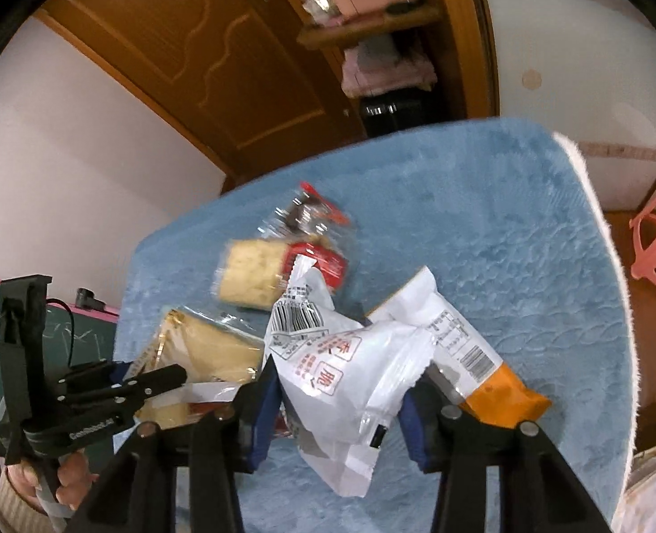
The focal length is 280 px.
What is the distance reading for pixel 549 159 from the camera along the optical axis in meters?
0.17

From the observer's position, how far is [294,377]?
0.10m

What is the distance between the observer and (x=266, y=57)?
878 millimetres

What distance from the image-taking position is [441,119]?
71.8 cm

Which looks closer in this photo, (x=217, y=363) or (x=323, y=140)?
(x=217, y=363)

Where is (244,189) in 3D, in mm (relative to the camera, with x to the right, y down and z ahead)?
(-108, -100, 334)

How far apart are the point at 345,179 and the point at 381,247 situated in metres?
0.09

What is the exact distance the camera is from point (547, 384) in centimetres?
12.1

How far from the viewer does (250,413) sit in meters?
0.07

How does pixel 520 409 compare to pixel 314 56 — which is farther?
pixel 314 56

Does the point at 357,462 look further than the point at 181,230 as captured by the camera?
No

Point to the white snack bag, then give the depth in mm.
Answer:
(354, 374), 92 mm

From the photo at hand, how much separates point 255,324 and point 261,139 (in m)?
1.35

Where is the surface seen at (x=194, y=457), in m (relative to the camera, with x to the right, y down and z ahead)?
(-0.036, 0.048, 0.052)

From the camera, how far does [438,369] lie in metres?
0.14

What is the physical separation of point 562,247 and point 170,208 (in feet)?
4.64

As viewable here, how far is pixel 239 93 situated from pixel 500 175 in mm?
1259

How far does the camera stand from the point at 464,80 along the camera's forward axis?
0.39 metres
